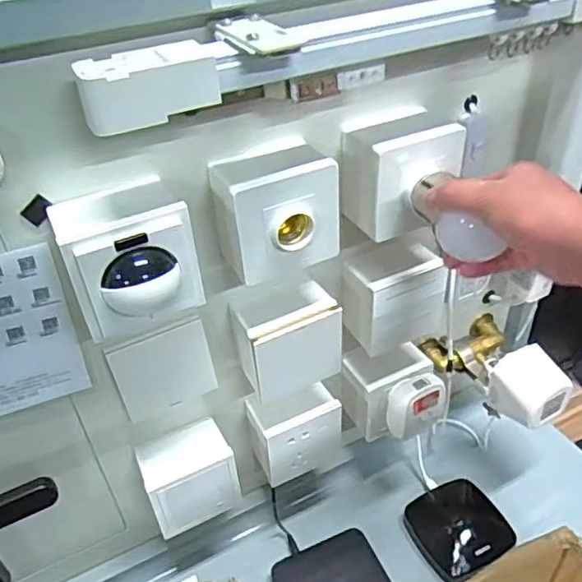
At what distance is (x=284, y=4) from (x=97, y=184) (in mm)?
181

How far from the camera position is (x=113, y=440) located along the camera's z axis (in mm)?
574

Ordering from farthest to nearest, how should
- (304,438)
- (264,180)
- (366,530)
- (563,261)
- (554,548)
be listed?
1. (366,530)
2. (304,438)
3. (554,548)
4. (264,180)
5. (563,261)

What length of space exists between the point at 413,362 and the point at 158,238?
0.368 metres

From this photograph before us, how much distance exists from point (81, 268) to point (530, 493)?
65.7 cm

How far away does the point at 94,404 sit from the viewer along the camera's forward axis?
52.9 centimetres

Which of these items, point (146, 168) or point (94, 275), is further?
point (146, 168)

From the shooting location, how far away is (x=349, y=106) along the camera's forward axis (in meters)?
0.482

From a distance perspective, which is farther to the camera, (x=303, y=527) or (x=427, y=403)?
(x=303, y=527)

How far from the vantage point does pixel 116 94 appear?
0.328 meters

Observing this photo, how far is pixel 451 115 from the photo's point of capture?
53.2 centimetres

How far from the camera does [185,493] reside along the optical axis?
21.90 inches

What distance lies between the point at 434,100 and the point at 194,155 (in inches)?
8.82

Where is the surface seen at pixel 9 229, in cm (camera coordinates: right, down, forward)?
(-19.8, -4.3, 40.7)

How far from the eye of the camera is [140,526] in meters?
0.650

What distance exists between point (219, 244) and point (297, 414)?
21.5 centimetres

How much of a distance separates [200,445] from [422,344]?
1.003ft

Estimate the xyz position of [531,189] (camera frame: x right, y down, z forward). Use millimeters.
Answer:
(159, -67, 383)

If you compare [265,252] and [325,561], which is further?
[325,561]

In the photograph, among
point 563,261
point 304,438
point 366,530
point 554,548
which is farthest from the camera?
point 366,530

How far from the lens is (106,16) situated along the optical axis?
357 mm

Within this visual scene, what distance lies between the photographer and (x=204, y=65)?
0.342 meters

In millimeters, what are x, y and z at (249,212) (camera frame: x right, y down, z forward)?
(-30, -57, 423)
